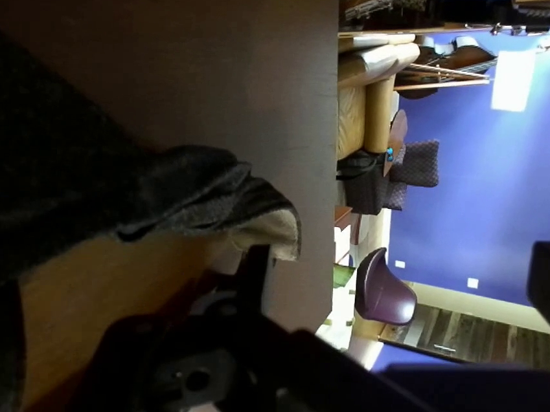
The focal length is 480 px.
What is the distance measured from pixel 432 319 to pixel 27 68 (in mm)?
3755

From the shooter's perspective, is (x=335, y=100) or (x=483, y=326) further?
(x=483, y=326)

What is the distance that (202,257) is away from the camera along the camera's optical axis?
0.266 meters

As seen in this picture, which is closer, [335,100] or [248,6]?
[248,6]

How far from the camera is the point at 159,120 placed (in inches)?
8.40

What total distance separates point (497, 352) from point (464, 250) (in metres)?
0.810

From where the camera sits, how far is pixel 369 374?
8.5cm

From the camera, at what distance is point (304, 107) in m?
0.345

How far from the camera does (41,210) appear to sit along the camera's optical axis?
129mm

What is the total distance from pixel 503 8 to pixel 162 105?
0.720 meters

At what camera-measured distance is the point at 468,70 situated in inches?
106.49

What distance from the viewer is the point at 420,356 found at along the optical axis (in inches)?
122.22

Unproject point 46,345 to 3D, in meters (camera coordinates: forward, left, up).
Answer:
(0.184, 0.084, -0.052)

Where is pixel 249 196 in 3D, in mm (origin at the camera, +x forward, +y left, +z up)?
(234, 12, 5)

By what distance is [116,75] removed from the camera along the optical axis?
18.9 cm

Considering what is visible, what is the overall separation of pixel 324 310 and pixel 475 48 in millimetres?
2728
